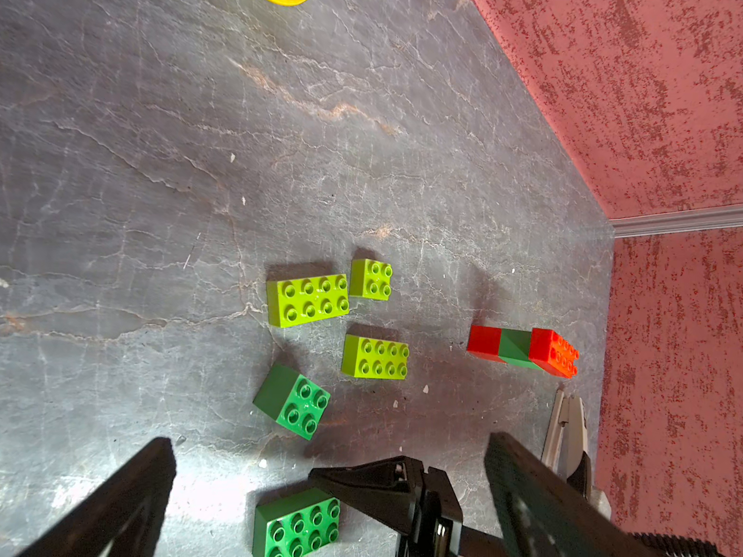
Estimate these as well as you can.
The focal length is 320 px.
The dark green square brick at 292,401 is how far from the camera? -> Approx. 21.1 cm.
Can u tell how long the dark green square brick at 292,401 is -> Approx. 4.8 cm.
